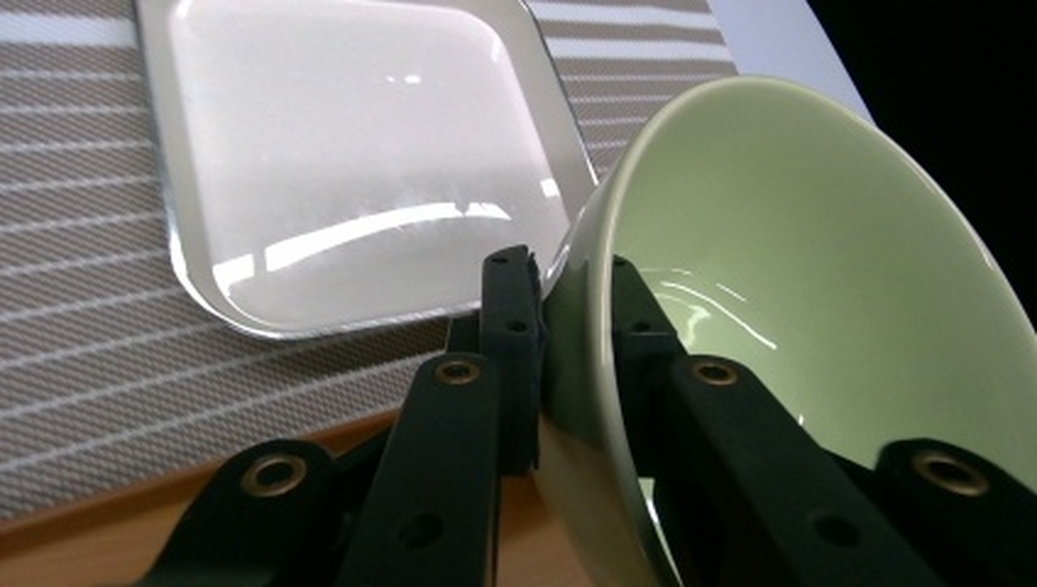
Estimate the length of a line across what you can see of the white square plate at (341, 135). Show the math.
True span ≈ 15.1 cm
Edge pixels: (165, 177), (572, 119)
Apparent span = √((572 − 165)² + (177 − 119)²) = 411 px
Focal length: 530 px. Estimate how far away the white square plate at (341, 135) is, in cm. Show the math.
Depth = focal length × true span / apparent span = 530 × 15.1 / 411 = 19.5 cm
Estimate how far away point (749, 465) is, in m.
0.05
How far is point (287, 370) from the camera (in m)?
0.16
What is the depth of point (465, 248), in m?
0.20
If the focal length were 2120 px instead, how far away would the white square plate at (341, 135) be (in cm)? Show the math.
Depth = focal length × true span / apparent span = 2120 × 15.1 / 411 = 77.9 cm
